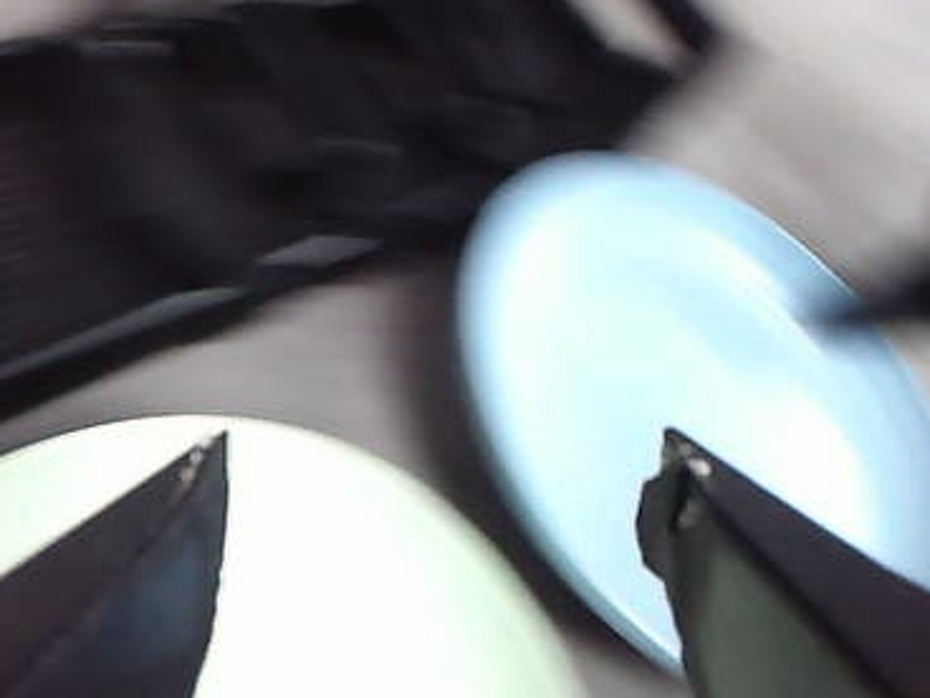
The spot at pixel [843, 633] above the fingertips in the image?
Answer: no
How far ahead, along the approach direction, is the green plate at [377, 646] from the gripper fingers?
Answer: 142 mm
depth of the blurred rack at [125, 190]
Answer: 352 mm
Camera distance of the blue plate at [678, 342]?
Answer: 442 mm
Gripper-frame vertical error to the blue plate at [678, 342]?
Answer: down by 120 mm
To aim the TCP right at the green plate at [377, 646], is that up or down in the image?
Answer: down
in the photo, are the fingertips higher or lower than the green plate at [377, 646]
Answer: higher
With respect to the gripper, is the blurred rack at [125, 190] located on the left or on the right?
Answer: left
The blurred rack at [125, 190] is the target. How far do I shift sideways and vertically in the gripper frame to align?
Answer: left by 98 mm; down by 37 mm
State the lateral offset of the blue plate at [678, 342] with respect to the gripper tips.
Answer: right by 90 mm
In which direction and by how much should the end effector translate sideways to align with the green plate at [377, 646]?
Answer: left by 18 mm
